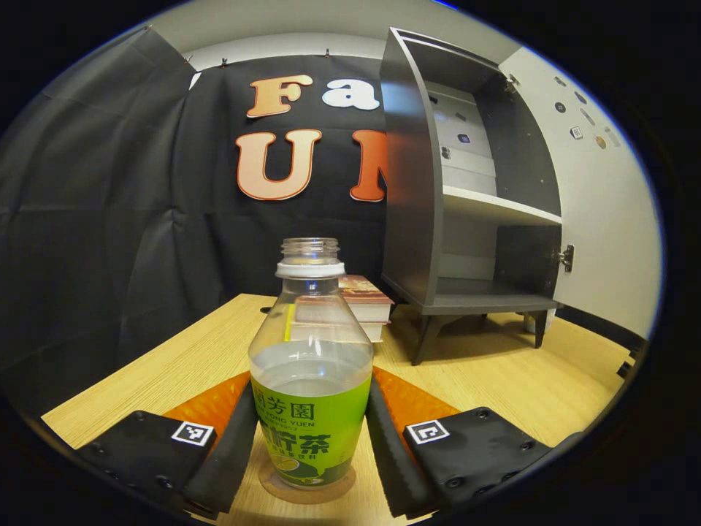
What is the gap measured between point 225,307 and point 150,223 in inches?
16.66

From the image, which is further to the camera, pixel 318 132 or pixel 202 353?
pixel 318 132

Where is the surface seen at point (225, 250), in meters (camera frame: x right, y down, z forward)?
(-0.464, -0.056, 0.783)

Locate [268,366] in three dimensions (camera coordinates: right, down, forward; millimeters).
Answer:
(-35, 54, 91)

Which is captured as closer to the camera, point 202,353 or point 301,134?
point 202,353

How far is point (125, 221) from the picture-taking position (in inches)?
17.63

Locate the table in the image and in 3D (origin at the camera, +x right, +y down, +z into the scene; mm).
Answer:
(188, 358), at (-281, 199, 311)

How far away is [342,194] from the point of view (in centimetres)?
75.8

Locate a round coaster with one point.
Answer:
[282,491]

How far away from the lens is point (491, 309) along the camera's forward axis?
36.3cm

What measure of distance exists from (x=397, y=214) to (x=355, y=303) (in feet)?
0.89

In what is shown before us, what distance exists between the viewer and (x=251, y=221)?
0.77 m

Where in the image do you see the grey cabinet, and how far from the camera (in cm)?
(415, 220), 41.7 cm

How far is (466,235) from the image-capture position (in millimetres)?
614

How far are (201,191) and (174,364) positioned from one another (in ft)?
2.36

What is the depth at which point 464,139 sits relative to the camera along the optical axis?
1.983ft

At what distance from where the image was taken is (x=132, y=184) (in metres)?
0.45

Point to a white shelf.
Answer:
(497, 208)

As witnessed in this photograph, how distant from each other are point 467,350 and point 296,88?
1158 mm

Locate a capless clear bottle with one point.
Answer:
(311, 365)

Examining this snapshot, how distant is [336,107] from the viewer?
0.70 metres

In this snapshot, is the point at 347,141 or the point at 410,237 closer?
the point at 410,237
